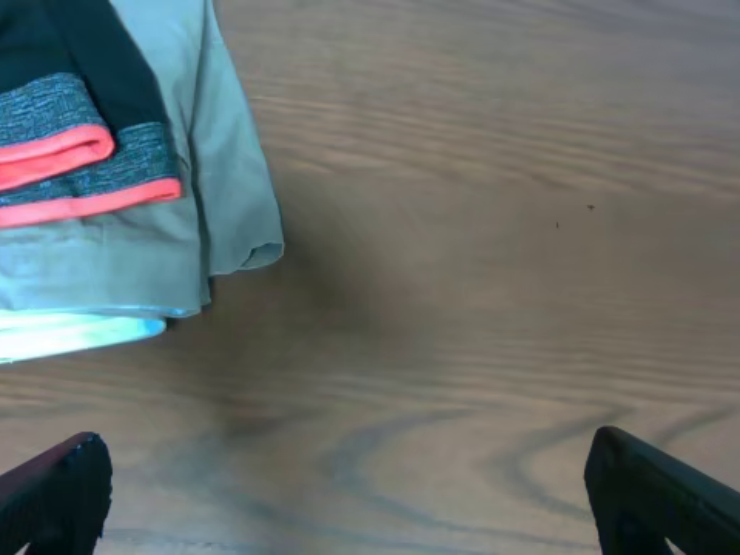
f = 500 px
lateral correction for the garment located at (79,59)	Left: 6.0 inches.
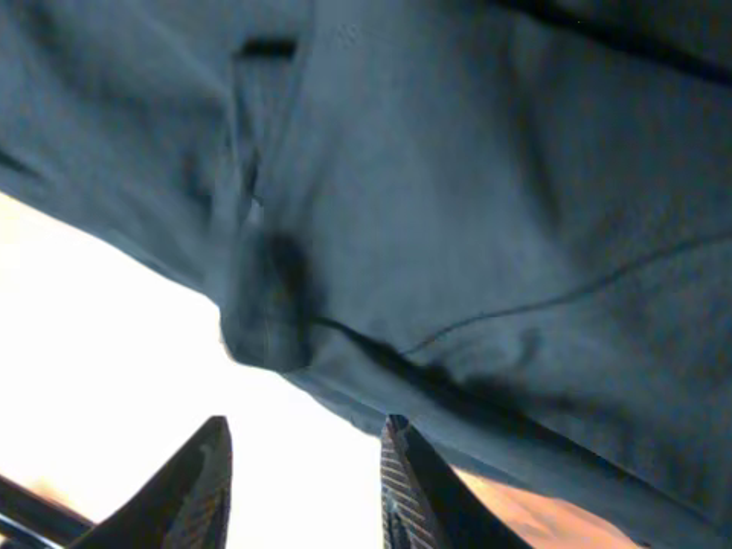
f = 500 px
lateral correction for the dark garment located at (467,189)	Right: 1.7 inches.
